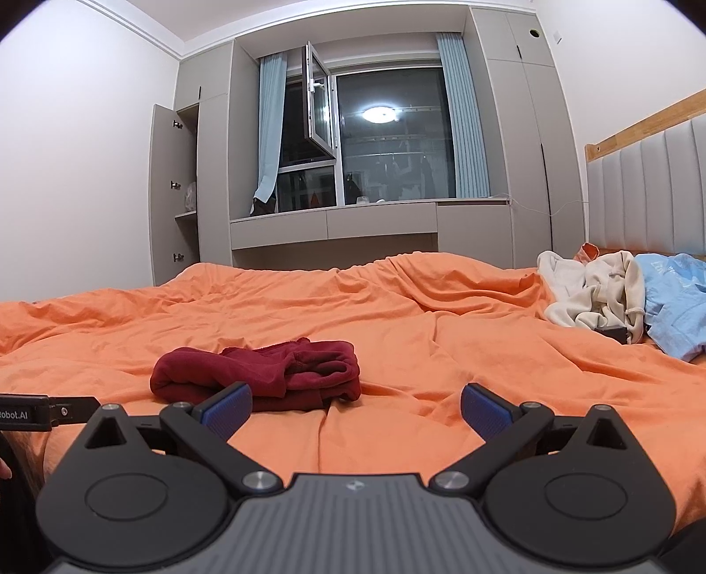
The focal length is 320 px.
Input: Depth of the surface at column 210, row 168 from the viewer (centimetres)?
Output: The camera is separated from the surface at column 210, row 168 by 206.4 centimetres.
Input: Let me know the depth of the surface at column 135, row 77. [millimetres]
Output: The surface at column 135, row 77 appears at a camera distance of 1541 millimetres.
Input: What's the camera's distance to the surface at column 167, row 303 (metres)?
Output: Along the camera's viewing axis, the surface at column 167, row 303 is 1.140 metres out.
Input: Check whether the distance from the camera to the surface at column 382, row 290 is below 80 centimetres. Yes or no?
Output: No.
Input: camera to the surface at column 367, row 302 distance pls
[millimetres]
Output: The surface at column 367, row 302 appears at a camera distance of 1022 millimetres.
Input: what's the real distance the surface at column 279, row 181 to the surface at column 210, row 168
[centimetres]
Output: Between the surface at column 279, row 181 and the surface at column 210, row 168, the distance is 68.8 centimetres.
